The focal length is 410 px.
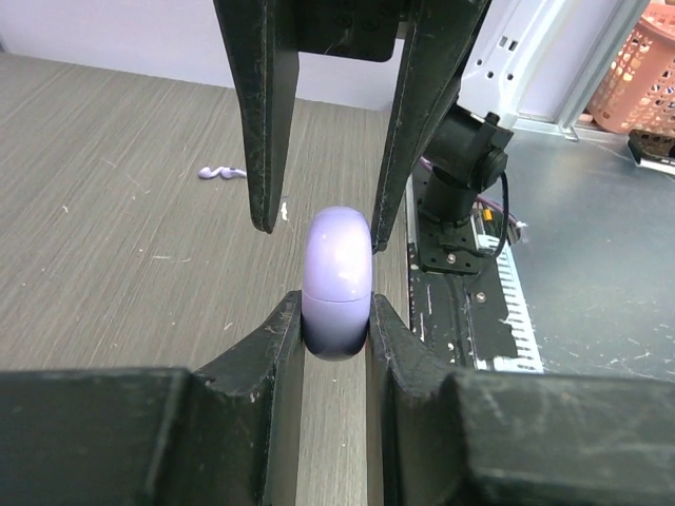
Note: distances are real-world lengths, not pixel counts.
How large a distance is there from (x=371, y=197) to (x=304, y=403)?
0.29 meters

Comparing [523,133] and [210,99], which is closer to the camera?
[210,99]

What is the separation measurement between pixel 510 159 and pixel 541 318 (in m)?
0.30

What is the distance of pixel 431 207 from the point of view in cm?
50.1

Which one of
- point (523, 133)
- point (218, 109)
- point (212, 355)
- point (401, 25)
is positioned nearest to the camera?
point (401, 25)

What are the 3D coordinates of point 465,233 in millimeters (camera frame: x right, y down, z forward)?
(156, -25, 504)

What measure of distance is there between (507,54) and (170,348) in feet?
1.34

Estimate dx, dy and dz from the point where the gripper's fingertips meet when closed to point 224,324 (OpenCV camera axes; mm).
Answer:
(-105, 49, 242)

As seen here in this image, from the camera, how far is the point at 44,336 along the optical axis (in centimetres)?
36.1

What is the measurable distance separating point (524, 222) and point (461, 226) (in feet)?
0.33

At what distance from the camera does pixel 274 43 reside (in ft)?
0.37

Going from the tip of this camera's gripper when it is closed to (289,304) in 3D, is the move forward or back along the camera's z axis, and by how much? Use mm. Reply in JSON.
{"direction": "back", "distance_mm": 21}

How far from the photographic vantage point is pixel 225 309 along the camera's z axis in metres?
0.40

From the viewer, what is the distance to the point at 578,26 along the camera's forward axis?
63.5cm

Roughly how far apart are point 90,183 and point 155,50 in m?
0.32

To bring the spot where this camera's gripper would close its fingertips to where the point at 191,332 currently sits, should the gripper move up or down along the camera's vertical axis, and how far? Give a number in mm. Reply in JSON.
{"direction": "down", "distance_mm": 55}

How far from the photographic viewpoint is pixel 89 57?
2.316 feet

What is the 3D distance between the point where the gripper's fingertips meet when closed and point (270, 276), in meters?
0.29

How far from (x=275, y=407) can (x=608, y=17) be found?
79.1cm

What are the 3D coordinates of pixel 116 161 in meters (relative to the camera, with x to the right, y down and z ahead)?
(-0.285, -0.119, 0.529)

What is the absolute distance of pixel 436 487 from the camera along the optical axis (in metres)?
0.05

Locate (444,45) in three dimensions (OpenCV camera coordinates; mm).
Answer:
(28, -55, 109)

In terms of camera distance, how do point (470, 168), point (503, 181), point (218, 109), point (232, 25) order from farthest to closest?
point (218, 109) > point (503, 181) > point (470, 168) > point (232, 25)

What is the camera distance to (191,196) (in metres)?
0.50

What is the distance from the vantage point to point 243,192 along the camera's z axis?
20.42 inches

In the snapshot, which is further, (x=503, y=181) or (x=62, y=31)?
(x=62, y=31)
